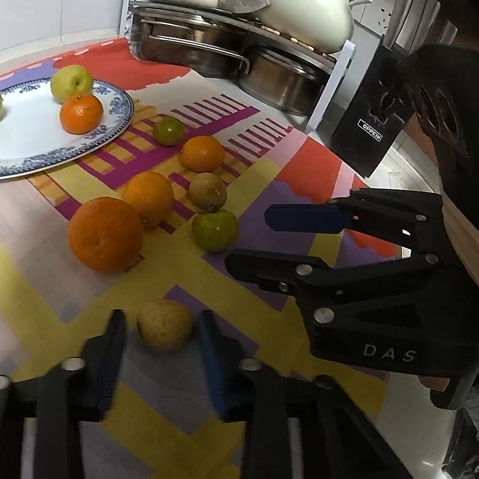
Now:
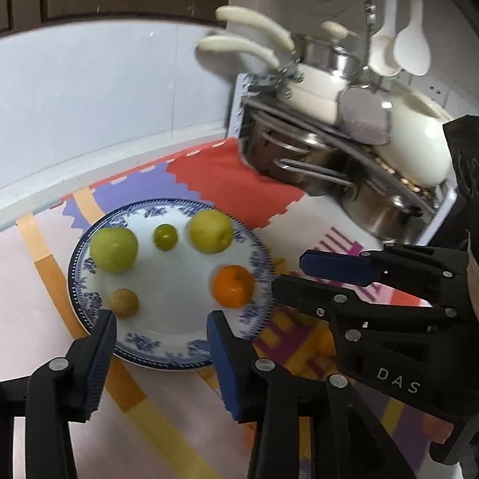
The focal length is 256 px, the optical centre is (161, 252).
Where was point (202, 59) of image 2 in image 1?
out of view
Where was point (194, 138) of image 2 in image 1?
[83, 40]
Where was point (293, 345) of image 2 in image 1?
[152, 161]
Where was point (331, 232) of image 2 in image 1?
[220, 96]
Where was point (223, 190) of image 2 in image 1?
[104, 72]
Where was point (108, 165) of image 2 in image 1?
out of view
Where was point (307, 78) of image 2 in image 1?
out of view
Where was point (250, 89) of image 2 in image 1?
out of view
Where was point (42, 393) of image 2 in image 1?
on the gripper
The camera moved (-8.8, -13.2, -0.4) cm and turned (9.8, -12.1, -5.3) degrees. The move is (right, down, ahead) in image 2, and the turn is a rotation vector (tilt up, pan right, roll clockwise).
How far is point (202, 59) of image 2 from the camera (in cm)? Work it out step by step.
Match in image 1: out of view, so can't triangulate
Depth: about 32.2 cm
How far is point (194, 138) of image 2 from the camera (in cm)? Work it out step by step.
Match in image 1: (83, 40)
Lens distortion: too large to triangulate
Depth: about 41.7 cm
